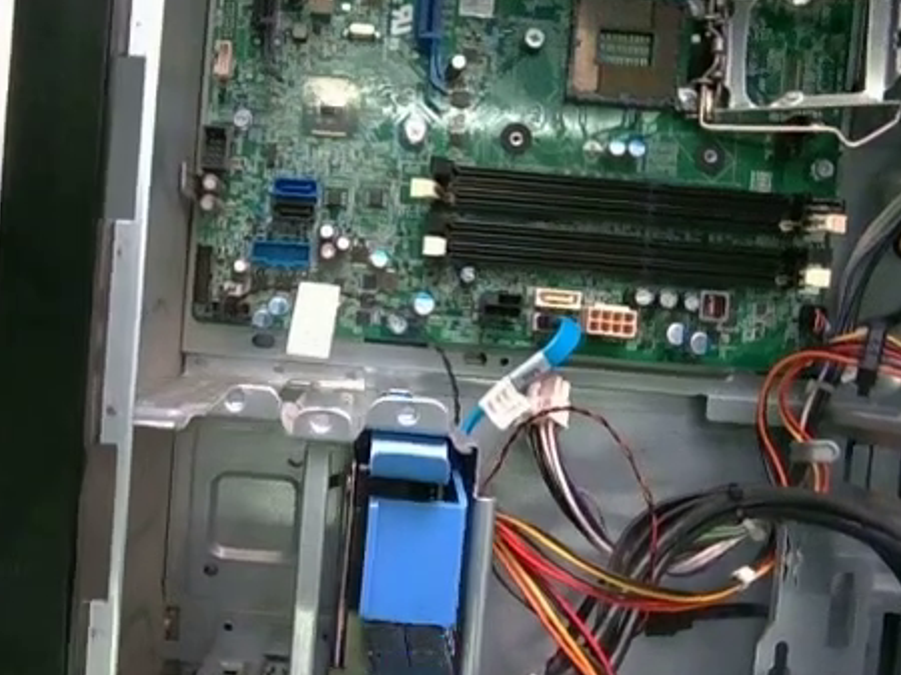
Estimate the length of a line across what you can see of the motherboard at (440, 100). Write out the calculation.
Physical span ≈ 23.9 cm
Edges: (207, 89), (837, 120)
Span in the image = √((837 - 207)² + (120 - 89)²) = 631 px
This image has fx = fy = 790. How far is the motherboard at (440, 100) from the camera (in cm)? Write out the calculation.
Depth = focal length · physical span / span in the image = 790 · 23.9 / 631 = 29.9 cm
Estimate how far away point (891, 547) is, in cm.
23.3
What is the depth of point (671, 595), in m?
0.254
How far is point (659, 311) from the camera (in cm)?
30.7
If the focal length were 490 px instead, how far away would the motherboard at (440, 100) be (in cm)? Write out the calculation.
Depth = focal length · physical span / span in the image = 490 · 23.9 / 631 = 18.6 cm
